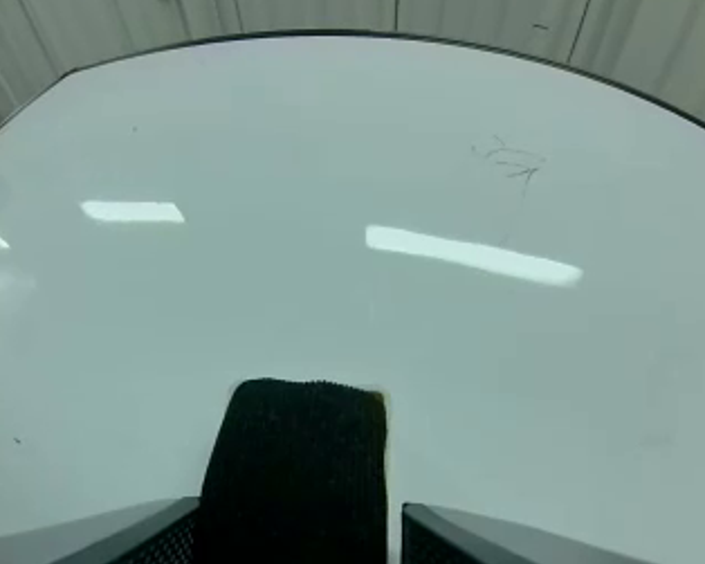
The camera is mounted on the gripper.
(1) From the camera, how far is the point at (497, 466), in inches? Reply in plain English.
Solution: Estimated at 4.3 inches.
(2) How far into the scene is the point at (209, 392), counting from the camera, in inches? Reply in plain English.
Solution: It's roughly 4.9 inches from the lens.
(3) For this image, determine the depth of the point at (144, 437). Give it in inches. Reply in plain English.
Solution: Depth: 4.4 inches.
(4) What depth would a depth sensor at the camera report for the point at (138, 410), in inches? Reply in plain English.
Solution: Approximately 4.7 inches.
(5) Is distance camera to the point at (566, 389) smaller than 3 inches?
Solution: no
